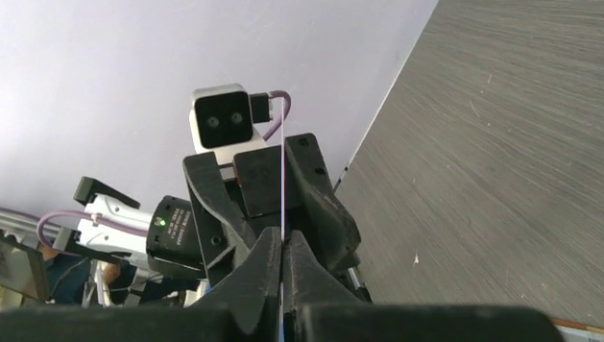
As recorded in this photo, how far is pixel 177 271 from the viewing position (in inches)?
14.40

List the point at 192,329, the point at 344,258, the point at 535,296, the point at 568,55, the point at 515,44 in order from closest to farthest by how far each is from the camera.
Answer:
the point at 192,329
the point at 344,258
the point at 535,296
the point at 568,55
the point at 515,44

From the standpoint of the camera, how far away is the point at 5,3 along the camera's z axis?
0.685m

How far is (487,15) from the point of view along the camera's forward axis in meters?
0.584

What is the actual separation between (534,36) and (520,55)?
24 mm

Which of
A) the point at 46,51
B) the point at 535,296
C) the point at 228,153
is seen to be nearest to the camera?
the point at 228,153

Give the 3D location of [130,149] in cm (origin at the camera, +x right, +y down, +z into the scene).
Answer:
(-34.3, -4.3, 81.9)

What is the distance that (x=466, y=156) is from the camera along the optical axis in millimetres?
520

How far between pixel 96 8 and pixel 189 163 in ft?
1.916

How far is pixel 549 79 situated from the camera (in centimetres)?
44.3

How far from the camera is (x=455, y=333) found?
0.032 m

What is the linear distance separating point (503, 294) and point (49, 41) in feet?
2.601

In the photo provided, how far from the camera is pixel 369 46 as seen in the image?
810 mm

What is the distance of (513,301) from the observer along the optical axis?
0.385m

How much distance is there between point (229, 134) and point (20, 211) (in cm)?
75.1

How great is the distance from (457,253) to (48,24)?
0.743 meters

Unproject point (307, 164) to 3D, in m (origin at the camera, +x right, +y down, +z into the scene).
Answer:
(0.004, -0.004, 0.276)

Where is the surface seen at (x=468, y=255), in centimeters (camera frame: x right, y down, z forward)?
(18.3, 9.3, 45.8)

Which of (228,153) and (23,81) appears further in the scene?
(23,81)

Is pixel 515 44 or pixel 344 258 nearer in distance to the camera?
pixel 344 258

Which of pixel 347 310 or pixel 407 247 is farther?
pixel 407 247

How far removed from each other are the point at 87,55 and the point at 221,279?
0.650 metres

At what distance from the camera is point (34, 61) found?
28.65 inches
